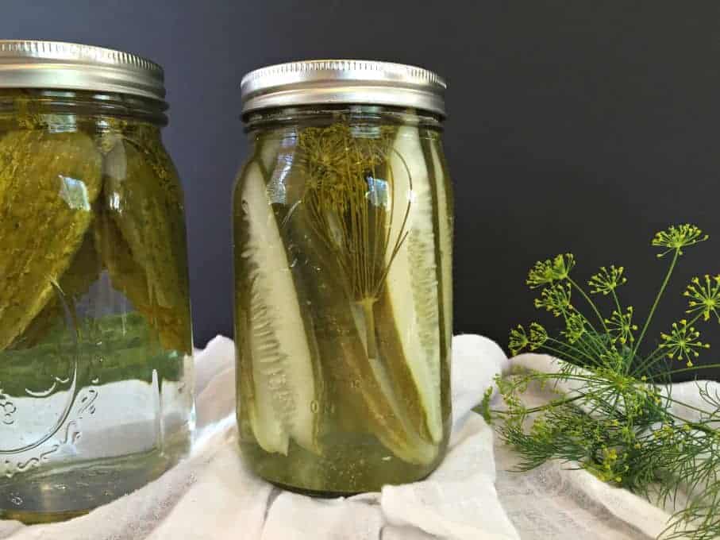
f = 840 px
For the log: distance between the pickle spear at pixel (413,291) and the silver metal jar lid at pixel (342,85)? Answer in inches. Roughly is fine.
About 4 in

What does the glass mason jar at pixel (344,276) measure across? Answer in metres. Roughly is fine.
About 0.09 m

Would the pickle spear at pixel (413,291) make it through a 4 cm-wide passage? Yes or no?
Yes

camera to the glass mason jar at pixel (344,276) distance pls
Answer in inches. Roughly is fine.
About 14 in

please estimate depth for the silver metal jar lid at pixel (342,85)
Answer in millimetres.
About 336 mm

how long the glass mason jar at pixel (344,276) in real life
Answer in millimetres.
About 180 mm

